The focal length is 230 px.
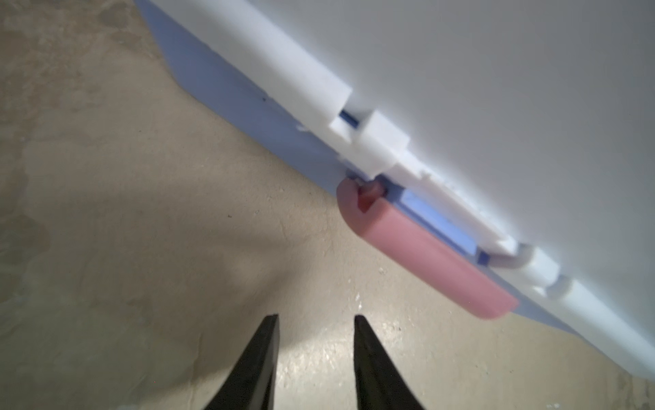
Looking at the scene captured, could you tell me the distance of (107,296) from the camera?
10.4 cm

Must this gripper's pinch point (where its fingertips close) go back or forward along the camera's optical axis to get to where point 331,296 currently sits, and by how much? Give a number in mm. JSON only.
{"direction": "forward", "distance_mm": 38}

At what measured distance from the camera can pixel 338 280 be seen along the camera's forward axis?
0.441 feet

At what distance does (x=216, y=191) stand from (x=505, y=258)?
0.406 ft

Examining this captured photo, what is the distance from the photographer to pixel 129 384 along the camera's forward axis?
0.103 metres

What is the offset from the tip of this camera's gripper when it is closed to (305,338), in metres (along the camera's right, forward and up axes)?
(-0.004, 0.032, -0.021)

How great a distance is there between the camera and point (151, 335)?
0.107 meters

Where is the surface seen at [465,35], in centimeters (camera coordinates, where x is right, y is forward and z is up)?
(2.5, 3.7, 2.5)

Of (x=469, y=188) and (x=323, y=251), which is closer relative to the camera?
(x=469, y=188)

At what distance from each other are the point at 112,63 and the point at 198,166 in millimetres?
63

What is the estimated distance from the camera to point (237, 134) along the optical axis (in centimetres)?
12.8

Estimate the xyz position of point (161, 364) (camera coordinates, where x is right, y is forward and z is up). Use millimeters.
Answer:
(-71, 107, -73)

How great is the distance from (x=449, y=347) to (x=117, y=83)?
9.44 inches

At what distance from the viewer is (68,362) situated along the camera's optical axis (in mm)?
97

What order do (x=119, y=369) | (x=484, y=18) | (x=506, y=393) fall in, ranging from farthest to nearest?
(x=506, y=393) > (x=119, y=369) > (x=484, y=18)

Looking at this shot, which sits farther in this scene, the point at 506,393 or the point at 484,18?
the point at 506,393

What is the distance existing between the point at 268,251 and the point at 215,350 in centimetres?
5.0

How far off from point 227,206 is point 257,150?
0.110 feet

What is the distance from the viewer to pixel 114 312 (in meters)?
0.104

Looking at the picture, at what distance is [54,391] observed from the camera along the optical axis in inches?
3.75

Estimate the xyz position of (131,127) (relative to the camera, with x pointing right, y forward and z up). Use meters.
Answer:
(-0.091, 0.114, 0.033)

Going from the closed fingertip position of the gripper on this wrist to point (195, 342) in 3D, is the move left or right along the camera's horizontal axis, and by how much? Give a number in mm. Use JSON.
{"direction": "left", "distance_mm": 57}

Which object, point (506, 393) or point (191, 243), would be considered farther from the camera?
point (506, 393)

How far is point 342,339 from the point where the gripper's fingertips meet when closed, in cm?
4.8

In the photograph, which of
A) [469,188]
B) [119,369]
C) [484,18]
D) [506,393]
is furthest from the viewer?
[506,393]

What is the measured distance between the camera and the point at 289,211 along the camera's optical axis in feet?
0.431

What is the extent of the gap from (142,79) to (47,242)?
8.2 cm
